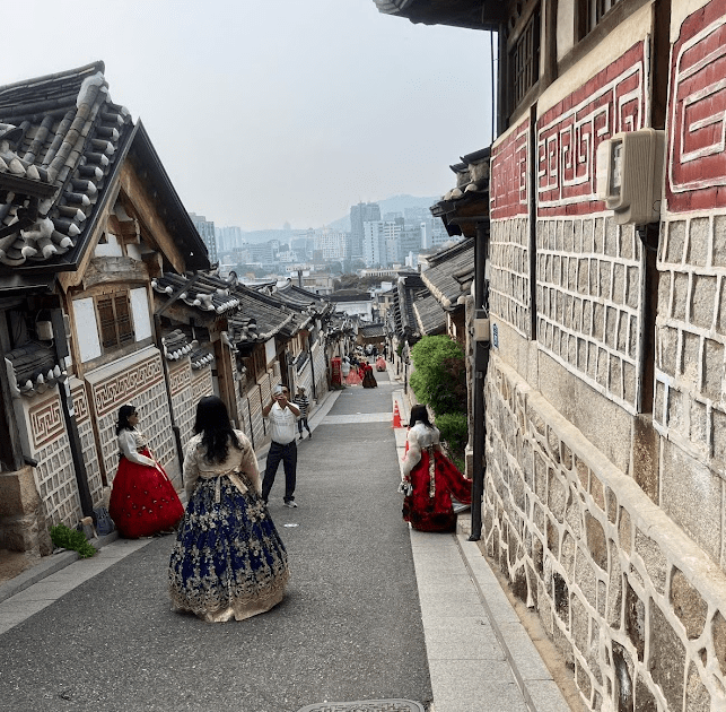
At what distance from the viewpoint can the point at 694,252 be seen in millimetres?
2424

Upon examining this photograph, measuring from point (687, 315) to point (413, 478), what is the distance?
6183mm

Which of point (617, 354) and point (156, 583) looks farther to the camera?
point (156, 583)

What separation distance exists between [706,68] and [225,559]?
489cm

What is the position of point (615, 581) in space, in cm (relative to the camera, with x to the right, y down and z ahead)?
(122, 109, 328)

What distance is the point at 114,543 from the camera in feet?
28.8

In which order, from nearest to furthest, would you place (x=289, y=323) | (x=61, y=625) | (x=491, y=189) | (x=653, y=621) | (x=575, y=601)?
(x=653, y=621) → (x=575, y=601) → (x=61, y=625) → (x=491, y=189) → (x=289, y=323)

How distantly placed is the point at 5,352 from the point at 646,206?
7.17 meters

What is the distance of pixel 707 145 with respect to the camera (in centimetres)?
232

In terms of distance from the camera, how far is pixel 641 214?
8.99 ft

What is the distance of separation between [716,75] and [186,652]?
496cm

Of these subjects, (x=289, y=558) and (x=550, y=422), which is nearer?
(x=550, y=422)

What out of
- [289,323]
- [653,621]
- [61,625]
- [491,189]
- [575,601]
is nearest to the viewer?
[653,621]

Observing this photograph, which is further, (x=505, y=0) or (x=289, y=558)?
(x=289, y=558)

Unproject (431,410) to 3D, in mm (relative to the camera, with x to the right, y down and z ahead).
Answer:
(1288, 1024, 12664)

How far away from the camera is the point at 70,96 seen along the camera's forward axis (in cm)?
945

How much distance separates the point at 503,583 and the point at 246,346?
497 inches

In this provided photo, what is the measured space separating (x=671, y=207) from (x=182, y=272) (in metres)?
11.3

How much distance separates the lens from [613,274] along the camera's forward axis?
332cm

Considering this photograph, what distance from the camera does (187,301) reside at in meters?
13.8

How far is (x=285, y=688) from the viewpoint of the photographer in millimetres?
4598

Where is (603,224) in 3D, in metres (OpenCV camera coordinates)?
(1.22, -0.67, 3.44)

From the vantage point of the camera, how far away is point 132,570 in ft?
23.2
